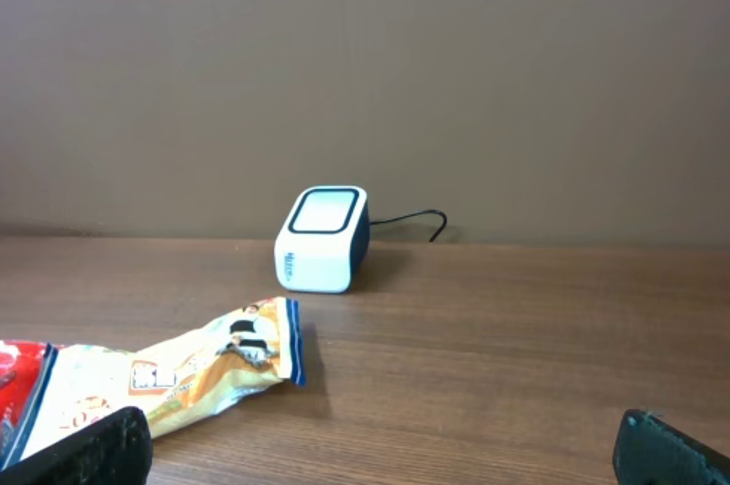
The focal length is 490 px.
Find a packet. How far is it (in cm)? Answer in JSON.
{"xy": [186, 377], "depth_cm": 35.8}
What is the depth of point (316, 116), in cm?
61.8
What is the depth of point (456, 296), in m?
0.506
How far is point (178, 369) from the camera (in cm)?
37.1
